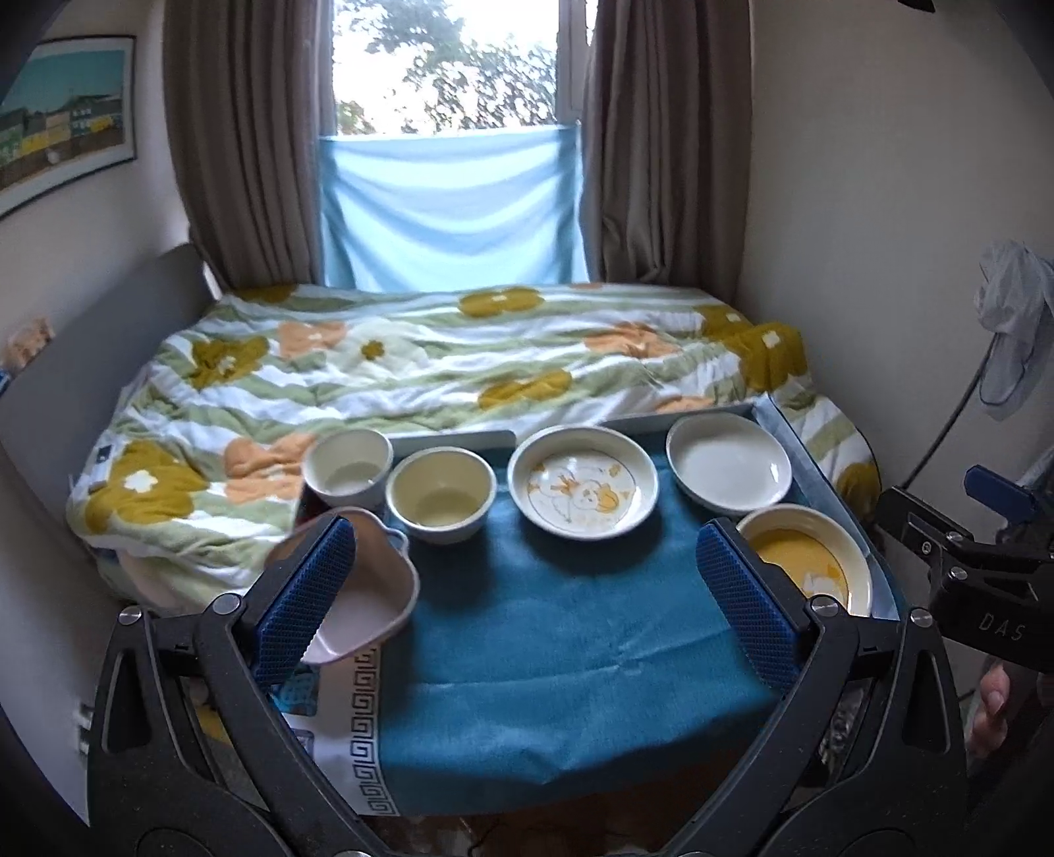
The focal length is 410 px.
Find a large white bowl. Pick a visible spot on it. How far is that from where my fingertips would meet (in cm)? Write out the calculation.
Where the fingertips would meet: pixel (527, 513), depth ≈ 13.1 cm
Large white bowl: pixel (583, 483), depth ≈ 45.5 cm
Ahead = object depth - fingertip depth = 45.5 - 13.1 = 32.4 cm
Right of the fingertips ≈ 6.4 cm
Down from the fingertips ≈ 5.1 cm
Total distance = √(ahead² + right² + down²) = √(32.4² + 6.4² + 5.1²) = 33.4 cm
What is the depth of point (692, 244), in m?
1.246
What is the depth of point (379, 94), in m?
1.015
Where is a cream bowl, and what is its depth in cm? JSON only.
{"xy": [441, 492], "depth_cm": 43.2}
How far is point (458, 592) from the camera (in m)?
0.355
